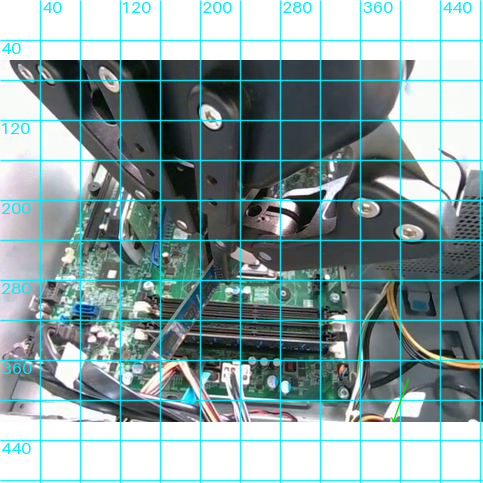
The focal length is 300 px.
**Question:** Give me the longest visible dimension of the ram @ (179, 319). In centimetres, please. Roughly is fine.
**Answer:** 6

